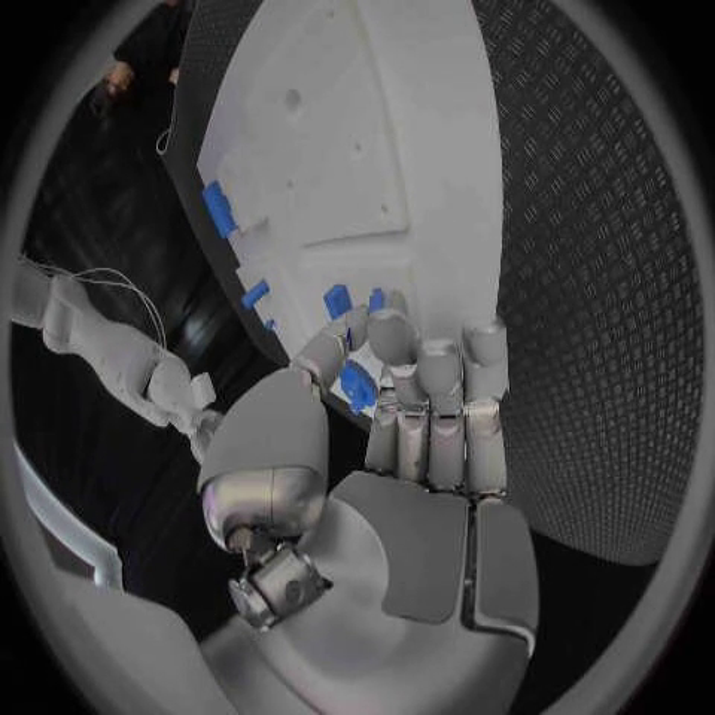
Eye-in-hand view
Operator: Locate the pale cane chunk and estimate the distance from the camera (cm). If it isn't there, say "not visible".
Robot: not visible
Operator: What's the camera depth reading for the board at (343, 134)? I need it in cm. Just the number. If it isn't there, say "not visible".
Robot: 8.7
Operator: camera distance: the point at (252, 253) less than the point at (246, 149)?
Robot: no
